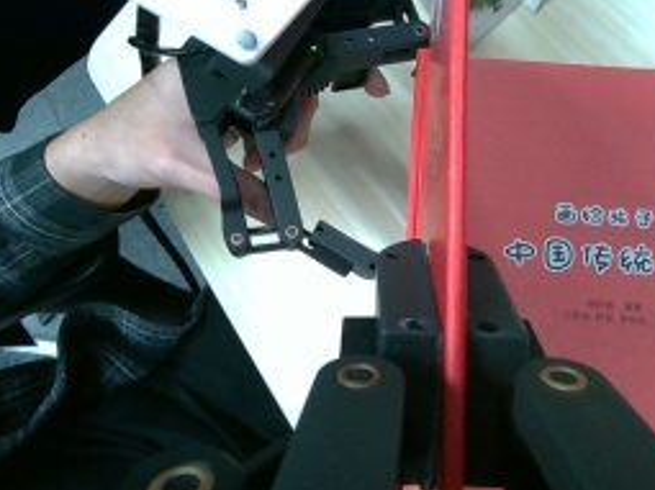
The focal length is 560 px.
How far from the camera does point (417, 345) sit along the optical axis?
80mm

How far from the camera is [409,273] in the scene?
0.340 ft

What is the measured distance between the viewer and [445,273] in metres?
0.082

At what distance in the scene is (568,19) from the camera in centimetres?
29.8

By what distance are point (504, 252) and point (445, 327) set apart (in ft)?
0.585

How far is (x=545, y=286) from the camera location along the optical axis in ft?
0.791

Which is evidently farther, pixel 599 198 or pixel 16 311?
pixel 16 311

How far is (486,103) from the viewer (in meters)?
0.255

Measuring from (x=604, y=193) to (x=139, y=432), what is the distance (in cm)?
36.2

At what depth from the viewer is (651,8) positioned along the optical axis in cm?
27.8

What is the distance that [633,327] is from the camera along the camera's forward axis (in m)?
0.232

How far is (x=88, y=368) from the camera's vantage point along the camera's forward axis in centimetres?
46.6

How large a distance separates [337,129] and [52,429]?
0.300 meters

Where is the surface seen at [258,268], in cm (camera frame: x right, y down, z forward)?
(-4.4, 1.5, 37.4)

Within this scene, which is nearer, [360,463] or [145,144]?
[360,463]

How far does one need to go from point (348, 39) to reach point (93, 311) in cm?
31.4

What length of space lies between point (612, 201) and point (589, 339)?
0.207ft

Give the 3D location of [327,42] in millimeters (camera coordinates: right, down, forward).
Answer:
(1, -89, 244)

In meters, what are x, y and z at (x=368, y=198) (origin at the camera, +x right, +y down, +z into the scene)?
(0.026, -0.028, 0.342)

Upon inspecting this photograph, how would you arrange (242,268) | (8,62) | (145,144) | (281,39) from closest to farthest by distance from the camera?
(281,39)
(145,144)
(242,268)
(8,62)

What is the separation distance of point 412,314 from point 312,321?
0.871ft

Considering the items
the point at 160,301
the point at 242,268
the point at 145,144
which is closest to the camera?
the point at 145,144

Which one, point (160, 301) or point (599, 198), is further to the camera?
point (160, 301)
